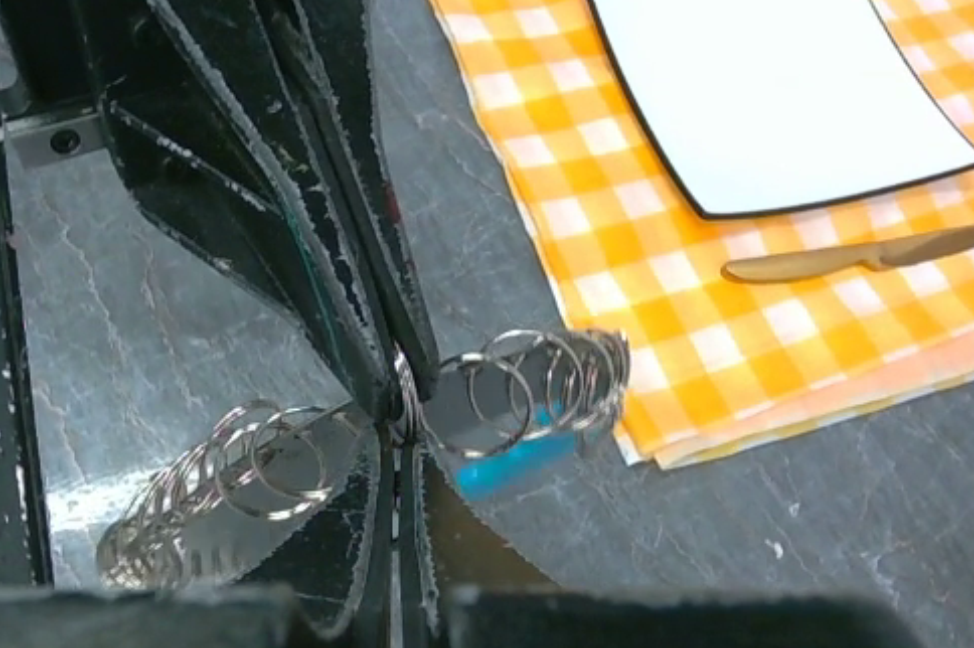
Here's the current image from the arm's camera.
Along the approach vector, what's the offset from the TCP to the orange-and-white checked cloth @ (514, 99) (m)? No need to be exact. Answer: The orange-and-white checked cloth @ (514, 99) is 0.36m ahead.
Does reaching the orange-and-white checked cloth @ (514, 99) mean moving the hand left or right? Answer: right
